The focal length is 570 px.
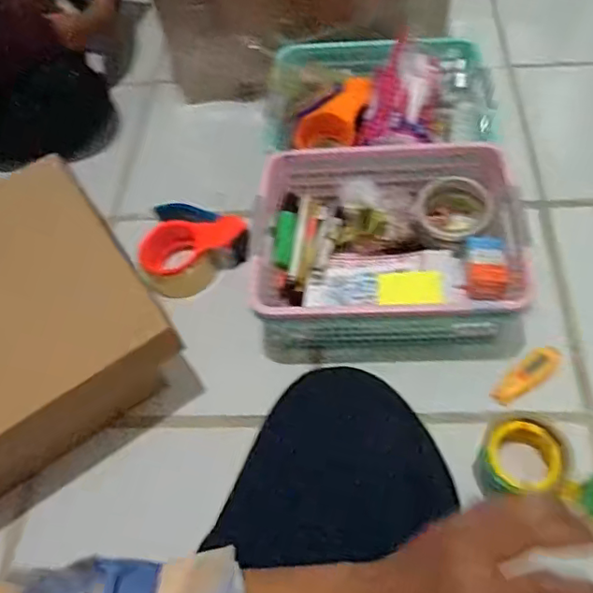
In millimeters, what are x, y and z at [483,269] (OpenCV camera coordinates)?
(215, -31, 635)

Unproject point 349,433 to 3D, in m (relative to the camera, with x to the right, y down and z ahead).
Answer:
(0.047, 0.118, 0.497)

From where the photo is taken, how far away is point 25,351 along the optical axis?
794 millimetres

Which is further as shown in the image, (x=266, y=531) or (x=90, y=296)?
(x=90, y=296)

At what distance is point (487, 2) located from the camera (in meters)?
1.048

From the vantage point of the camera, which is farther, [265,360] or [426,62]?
[426,62]

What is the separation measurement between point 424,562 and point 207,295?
479mm

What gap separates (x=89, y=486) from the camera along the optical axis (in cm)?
62.2

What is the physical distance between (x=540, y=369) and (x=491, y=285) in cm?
11.3

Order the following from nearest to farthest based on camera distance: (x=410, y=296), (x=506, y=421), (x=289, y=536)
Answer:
(x=289, y=536)
(x=506, y=421)
(x=410, y=296)

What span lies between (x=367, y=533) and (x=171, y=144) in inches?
28.25

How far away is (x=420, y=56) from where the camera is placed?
80.9 centimetres

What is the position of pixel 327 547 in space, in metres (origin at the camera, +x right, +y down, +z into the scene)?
(0.027, 0.201, 0.465)

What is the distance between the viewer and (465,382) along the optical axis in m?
0.638

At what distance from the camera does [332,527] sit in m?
0.470

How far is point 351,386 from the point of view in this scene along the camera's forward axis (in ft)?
1.670

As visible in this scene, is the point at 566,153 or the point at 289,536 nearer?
the point at 289,536

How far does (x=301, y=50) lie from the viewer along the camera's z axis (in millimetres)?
856

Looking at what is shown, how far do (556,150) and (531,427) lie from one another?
0.526 meters

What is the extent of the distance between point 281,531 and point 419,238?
15.75 inches

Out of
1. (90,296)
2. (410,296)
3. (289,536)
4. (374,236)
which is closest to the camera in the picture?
(289,536)

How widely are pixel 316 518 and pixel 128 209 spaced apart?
58.4 cm

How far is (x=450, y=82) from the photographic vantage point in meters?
0.791
